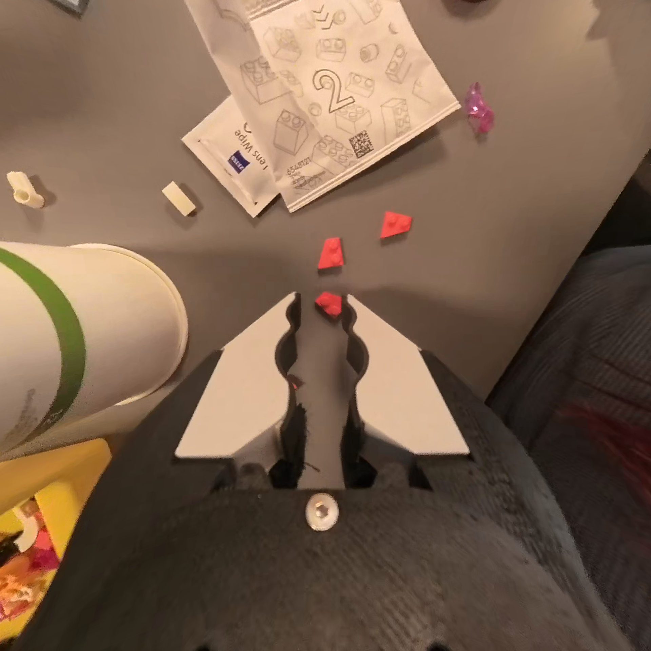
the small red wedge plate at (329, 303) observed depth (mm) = 166
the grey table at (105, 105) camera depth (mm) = 143
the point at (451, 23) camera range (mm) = 160
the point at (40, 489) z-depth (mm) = 103
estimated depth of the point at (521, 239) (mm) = 180
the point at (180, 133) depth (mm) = 149
